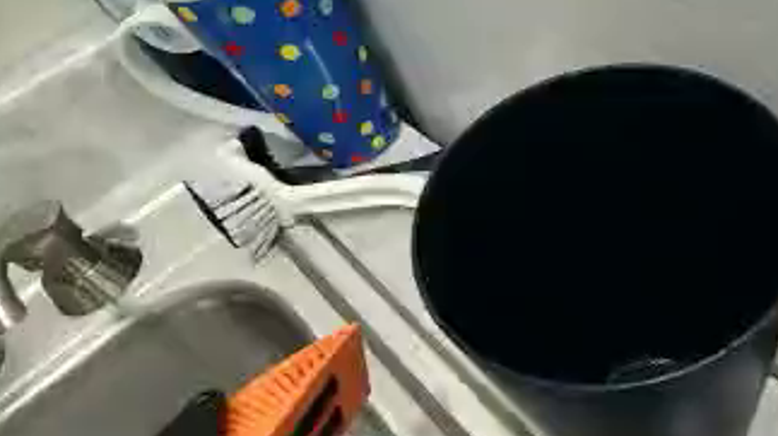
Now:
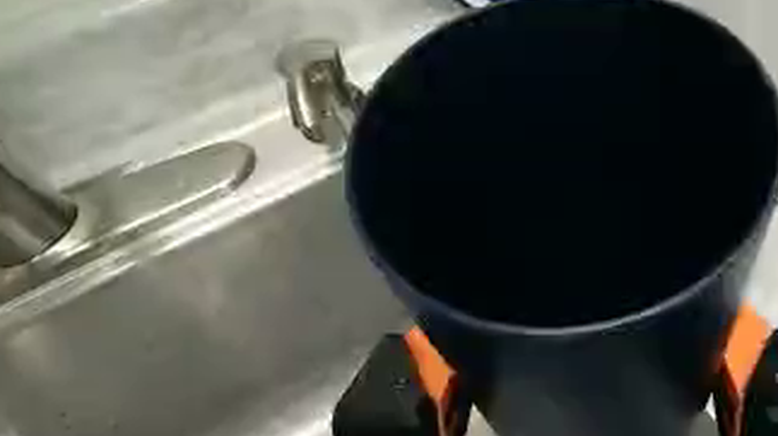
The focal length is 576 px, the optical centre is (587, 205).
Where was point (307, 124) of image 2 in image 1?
[8, 325]
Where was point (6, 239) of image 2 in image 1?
out of view
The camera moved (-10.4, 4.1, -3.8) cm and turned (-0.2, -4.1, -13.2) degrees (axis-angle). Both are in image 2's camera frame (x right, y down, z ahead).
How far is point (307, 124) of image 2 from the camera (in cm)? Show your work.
Same point in image 1: (8, 325)
Lens distortion: too large to triangulate
Depth ≈ 33.0 cm
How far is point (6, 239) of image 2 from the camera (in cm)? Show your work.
Same point in image 1: out of view, so can't triangulate
Depth ≈ 32.8 cm
